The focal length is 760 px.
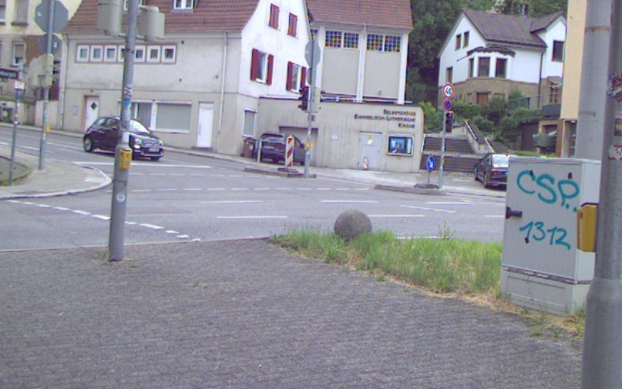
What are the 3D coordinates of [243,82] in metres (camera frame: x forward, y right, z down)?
(39.77, -3.58, -5.73)

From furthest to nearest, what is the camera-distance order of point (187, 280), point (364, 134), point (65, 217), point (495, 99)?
point (495, 99)
point (364, 134)
point (65, 217)
point (187, 280)

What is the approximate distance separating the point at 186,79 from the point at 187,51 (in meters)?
1.39

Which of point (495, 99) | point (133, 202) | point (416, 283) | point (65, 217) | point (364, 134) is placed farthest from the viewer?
point (495, 99)

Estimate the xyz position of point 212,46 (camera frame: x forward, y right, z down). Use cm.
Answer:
(3943, -521, -749)

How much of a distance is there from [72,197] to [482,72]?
5260 cm

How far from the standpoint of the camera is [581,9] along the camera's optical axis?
7.15m

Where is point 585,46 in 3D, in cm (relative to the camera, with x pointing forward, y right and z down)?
(720, 259, -135)

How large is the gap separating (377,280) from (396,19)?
166ft

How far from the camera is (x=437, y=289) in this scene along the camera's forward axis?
7.28 m

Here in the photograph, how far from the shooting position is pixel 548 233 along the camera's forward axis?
263 inches

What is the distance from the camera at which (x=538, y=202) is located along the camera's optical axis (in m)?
6.76

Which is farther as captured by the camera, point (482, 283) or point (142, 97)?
point (142, 97)

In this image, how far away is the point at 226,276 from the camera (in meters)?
7.19

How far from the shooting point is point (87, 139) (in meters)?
29.3

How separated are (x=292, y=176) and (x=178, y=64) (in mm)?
19745

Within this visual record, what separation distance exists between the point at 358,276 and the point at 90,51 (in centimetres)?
3843

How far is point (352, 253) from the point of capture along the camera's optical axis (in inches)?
344

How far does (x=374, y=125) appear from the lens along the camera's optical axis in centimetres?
3965

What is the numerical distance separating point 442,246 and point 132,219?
15.0 feet

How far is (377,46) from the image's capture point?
5665 cm

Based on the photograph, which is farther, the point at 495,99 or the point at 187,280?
the point at 495,99

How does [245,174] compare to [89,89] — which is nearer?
[245,174]
